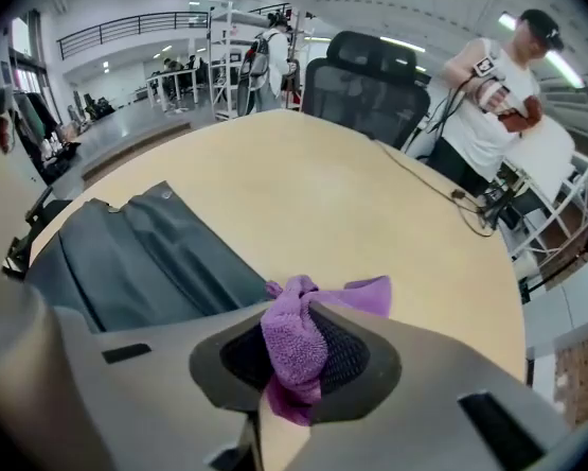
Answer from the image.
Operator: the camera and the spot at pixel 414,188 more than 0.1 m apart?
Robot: Yes.
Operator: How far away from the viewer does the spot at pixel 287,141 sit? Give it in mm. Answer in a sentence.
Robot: Measured from the camera, the spot at pixel 287,141 is 369 mm away.
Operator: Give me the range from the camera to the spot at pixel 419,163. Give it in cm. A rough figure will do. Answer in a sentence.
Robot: The z-distance from the camera to the spot at pixel 419,163 is 37 cm.
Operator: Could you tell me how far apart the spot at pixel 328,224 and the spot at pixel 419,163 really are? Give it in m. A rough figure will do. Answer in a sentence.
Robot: The segment joining the spot at pixel 328,224 and the spot at pixel 419,163 has a length of 0.41 m.
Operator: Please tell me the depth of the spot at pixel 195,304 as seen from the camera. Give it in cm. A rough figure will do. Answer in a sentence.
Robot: The spot at pixel 195,304 appears at a camera distance of 14 cm.
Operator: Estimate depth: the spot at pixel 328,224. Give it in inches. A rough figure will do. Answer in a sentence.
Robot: The estimated depth of the spot at pixel 328,224 from the camera is 9 in.
